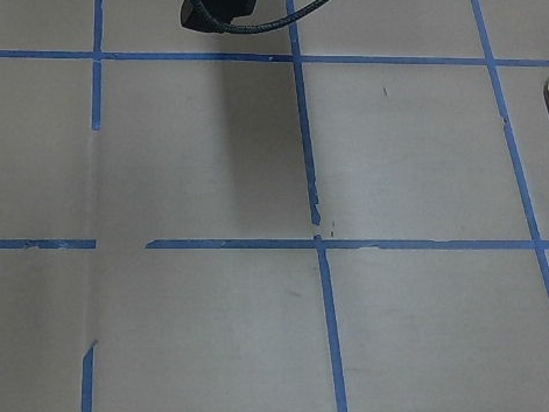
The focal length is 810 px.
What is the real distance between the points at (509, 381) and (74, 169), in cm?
49.3
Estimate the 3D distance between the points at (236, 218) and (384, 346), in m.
0.196
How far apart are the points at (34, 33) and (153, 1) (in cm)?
15.2
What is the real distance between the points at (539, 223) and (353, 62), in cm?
27.5
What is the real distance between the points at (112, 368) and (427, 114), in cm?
46.3
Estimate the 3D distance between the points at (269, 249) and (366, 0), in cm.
36.8
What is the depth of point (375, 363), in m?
0.803
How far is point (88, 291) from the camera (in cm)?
82.8
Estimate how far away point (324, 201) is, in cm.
89.0
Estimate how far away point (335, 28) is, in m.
1.002
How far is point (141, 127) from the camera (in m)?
0.924
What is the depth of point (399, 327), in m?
0.826
